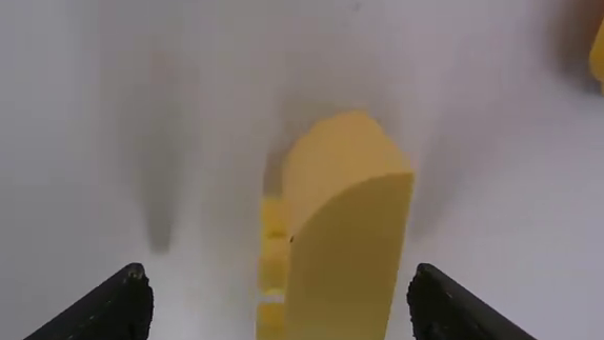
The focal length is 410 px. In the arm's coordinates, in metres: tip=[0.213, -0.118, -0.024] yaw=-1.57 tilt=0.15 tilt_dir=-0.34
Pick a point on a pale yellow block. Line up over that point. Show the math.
Pale yellow block: at (275, 328)
Where the gripper would land: (278, 287)
Gap right in the picture ≈ -0.001 m
Gap up in the picture ≈ 0.002 m
Picture right, in the arm's axes = (cos(yaw), sin(yaw)) = (cos(-1.57), sin(-1.57)) = (0.001, -1.000)
Picture up, in the arm's axes = (-sin(yaw), cos(yaw)) = (1.000, 0.001)
Move = gap right × picture right + gap up × picture up = -0.001 × (0.001, -1.000) + 0.002 × (1.000, 0.001) = (0.002, 0.001) m
Goal = tip + move = (0.213, -0.118) + (0.002, 0.001) = (0.215, -0.117) m
Distance to move = √(0.002² + 0.001²) = 0.002 m
Lined up already (within 0.02 m)? 0.002 < 0.02, so yes
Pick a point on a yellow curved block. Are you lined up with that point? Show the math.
Yellow curved block: at (347, 177)
Where the gripper would land: (278, 287)
Gap right in the picture ≈ 0.010 m
Gap up in the picture ≈ 0.036 m
Picture right, in the arm's axes = (cos(yaw), sin(yaw)) = (cos(-1.57), sin(-1.57)) = (0.001, -1.000)
Picture up, in the arm's axes = (-sin(yaw), cos(yaw)) = (1.000, 0.001)
Move = gap right × picture right + gap up × picture up = 0.010 × (0.001, -1.000) + 0.036 × (1.000, 0.001) = (0.036, -0.010) m
Goal = tip + move = (0.213, -0.118) + (0.036, -0.010) = (0.249, -0.128) m
Distance to move = √(0.036² + (-0.010)²) = 0.037 m
Lined up (within 0.02 m)? 0.037 ≥ 0.02, so no
